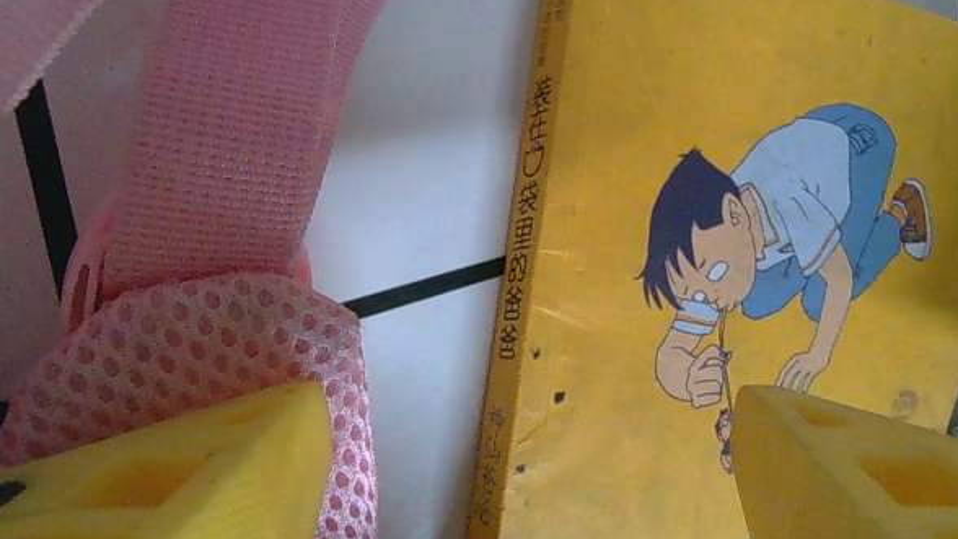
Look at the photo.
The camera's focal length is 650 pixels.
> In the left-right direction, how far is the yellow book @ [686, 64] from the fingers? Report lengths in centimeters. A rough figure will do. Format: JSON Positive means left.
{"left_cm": -3}
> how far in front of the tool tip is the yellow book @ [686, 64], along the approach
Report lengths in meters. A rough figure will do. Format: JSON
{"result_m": 0.07}
